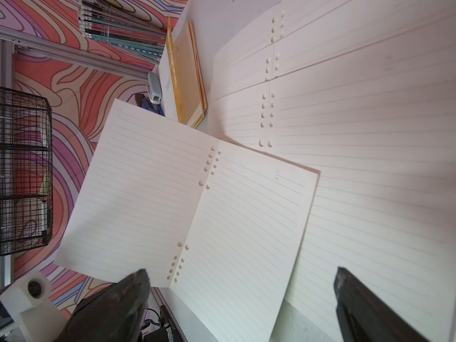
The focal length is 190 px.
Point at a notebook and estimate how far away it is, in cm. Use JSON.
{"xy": [190, 208], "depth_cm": 28.9}
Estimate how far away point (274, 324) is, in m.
0.202
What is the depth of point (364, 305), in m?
0.074
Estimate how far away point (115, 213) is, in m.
0.252
